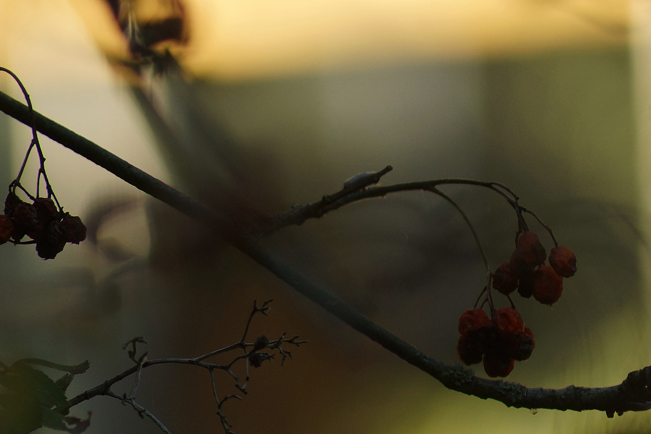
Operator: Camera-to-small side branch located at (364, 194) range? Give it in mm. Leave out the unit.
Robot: 210
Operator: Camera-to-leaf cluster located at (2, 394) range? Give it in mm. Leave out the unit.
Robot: 174
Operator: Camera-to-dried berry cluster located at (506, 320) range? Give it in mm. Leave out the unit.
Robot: 189
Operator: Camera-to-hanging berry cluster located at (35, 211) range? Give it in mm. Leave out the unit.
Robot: 183
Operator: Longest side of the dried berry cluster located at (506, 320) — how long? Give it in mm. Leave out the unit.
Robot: 42
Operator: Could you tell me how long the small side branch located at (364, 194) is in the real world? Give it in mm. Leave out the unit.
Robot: 78
